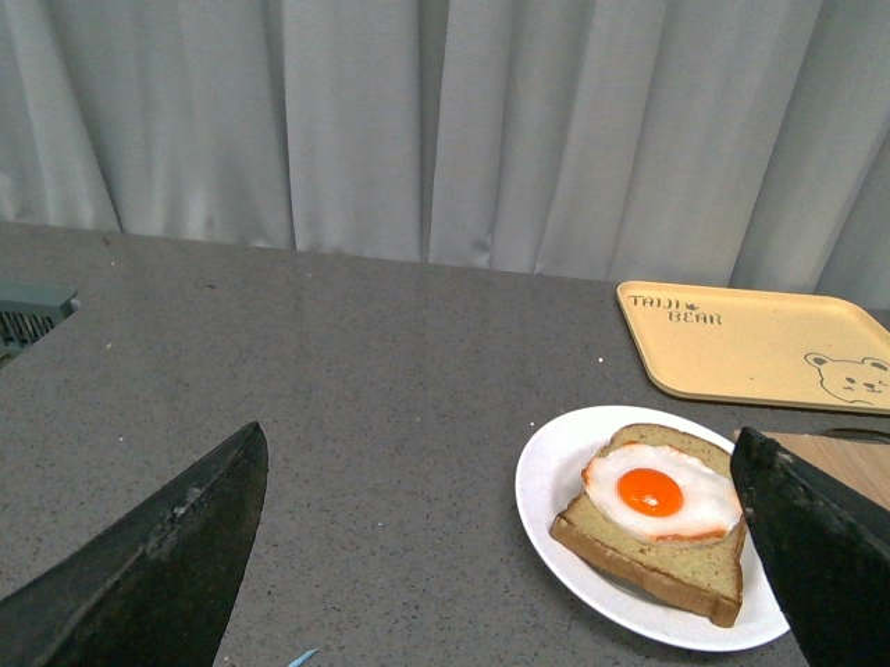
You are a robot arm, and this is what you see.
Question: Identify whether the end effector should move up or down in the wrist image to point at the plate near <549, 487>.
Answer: Down

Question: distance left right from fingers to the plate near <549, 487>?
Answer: 6.8 centimetres right

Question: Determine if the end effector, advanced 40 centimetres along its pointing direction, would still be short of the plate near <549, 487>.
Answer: No

